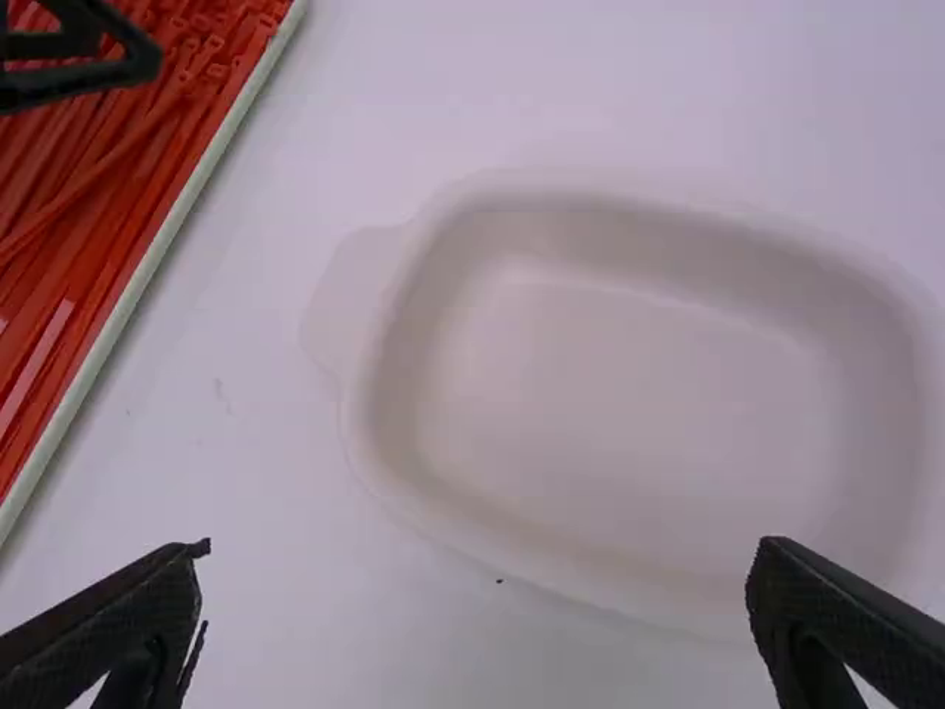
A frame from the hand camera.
lateral correction for the white dish located at 445,282: left
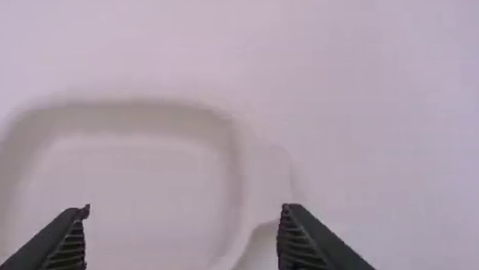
lateral correction for the empty dish located at 114,185: left
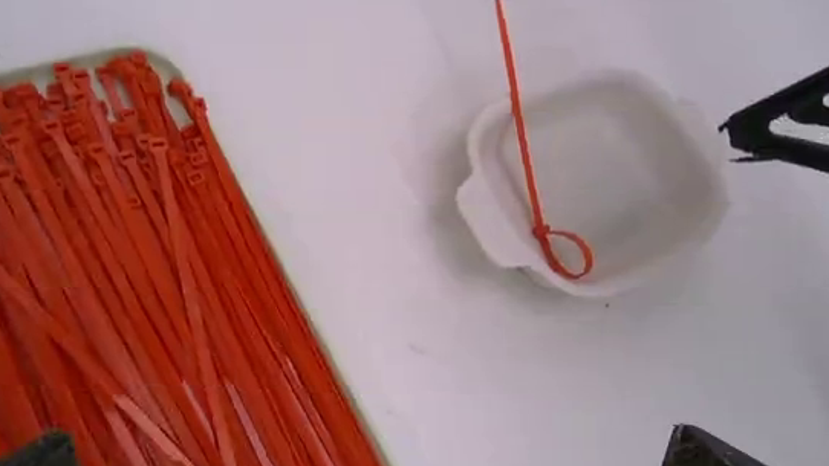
lateral correction for the bowl located at 494,216: right
